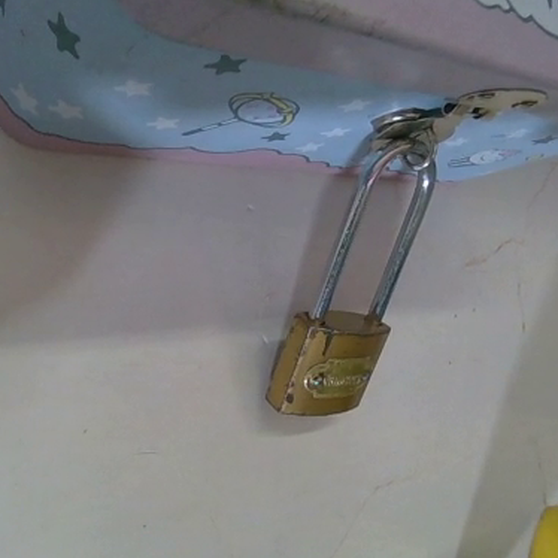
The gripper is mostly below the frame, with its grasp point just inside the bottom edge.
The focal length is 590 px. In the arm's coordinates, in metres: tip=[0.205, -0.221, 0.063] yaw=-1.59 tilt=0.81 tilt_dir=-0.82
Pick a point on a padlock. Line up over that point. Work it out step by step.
Padlock: pixel (328, 364)
Spot straight below the gripper: (103, 489)
Offset right in the image ≈ 0.053 m
Offset up in the image ≈ 0.028 m
Image right, in the arm's axes = (cos(yaw), sin(yaw)) = (cos(-1.59), sin(-1.59)) = (-0.019, -1.000)
Image up, in the arm's axes = (-sin(yaw), cos(yaw)) = (1.000, -0.019)
Move = offset right · image right + offset up · image up = 0.053 · (-0.019, -1.000) + 0.028 · (1.000, -0.019) = (0.027, -0.054) m
Target = tip + move = (0.205, -0.221) + (0.027, -0.054) = (0.232, -0.275) m
Distance to move = √(0.027² + (-0.054)²) = 0.060 m
Lined up to begin with (within 0.02 m)? 0.060 ≥ 0.02, so no
